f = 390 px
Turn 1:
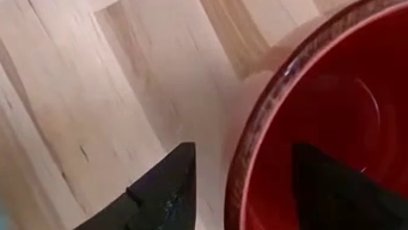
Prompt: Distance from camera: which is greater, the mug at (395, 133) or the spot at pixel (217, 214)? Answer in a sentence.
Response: From the camera's viewpoint, the farther of the mug at (395, 133) and the spot at pixel (217, 214) is the spot at pixel (217, 214).

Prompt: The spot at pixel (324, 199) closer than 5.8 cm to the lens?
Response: no

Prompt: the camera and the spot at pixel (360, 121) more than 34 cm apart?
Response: no

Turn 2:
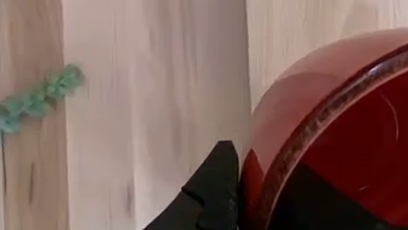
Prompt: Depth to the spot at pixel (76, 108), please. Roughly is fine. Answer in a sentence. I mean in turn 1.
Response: The estimated depth of the spot at pixel (76, 108) from the camera is 17 cm.

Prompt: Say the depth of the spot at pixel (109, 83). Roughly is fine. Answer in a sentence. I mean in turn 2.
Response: Relative to the camera, the spot at pixel (109, 83) sits at a depth of 26 cm.

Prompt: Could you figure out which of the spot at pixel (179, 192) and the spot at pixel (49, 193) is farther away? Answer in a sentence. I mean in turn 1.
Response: For the spot at pixel (179, 192) versus the spot at pixel (49, 193), the deeper object is the spot at pixel (49, 193).

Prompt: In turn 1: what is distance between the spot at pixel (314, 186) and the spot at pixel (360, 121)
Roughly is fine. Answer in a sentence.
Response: The vector from the spot at pixel (314, 186) to the spot at pixel (360, 121) has a length of 8 cm.

